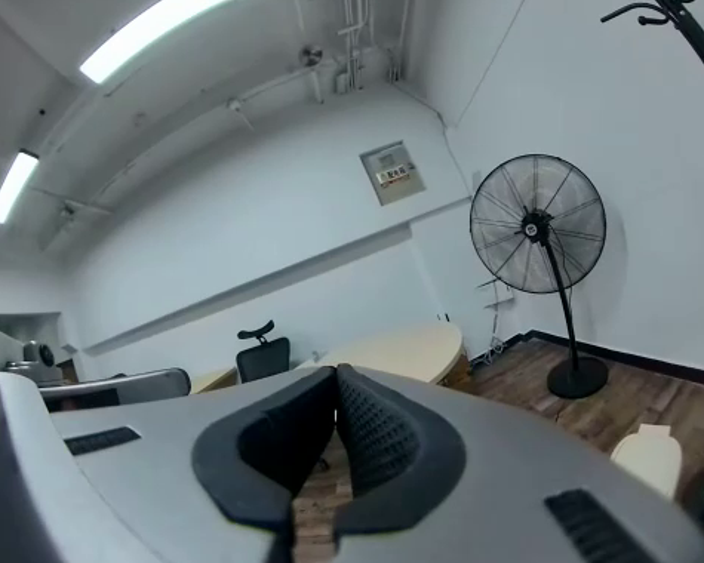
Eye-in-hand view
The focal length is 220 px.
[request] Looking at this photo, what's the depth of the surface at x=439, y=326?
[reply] approx. 128.0 cm
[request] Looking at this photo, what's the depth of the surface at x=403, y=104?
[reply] approx. 213.1 cm
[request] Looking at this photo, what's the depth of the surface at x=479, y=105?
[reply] approx. 148.6 cm
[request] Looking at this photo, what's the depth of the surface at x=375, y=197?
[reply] approx. 212.9 cm
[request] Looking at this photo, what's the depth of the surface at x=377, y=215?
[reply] approx. 212.7 cm
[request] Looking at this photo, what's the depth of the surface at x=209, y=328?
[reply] approx. 229.0 cm
